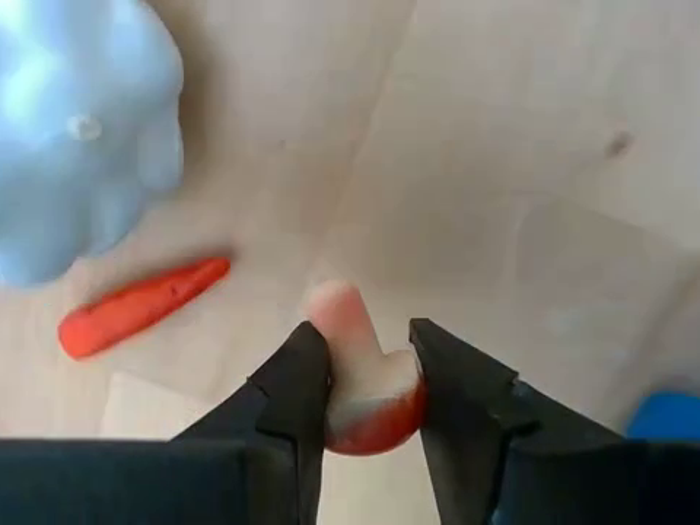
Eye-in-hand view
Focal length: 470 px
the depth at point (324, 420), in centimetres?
roughly 8.2 centimetres

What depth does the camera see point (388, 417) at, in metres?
roughly 0.087 metres

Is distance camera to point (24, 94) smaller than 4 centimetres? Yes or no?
no

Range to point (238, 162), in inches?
roughly 4.6 inches

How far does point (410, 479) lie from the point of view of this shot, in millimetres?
roughly 152 millimetres

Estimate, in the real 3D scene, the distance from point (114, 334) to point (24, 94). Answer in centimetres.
roughly 7.3 centimetres

